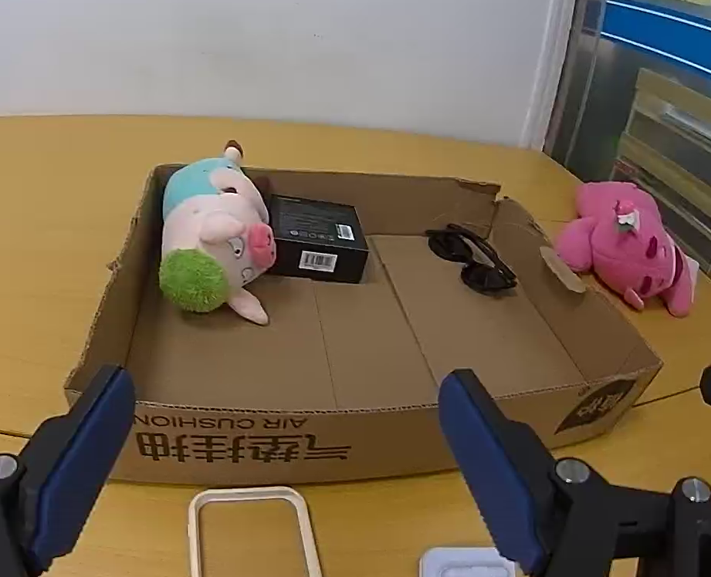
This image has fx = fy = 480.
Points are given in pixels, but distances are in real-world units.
**The point at [404, 484] from the point at [488, 477], distance?**
It comes to 24.9 centimetres.

**Range to the point at [27, 200]?**
The point at [27, 200] sits about 51.3 centimetres away.

**I'd like the distance from the camera to the point at [404, 484].**
Maybe 31.7 centimetres.

**Estimate the distance between the camera and the point at [223, 500].**
Roughly 27.7 centimetres.

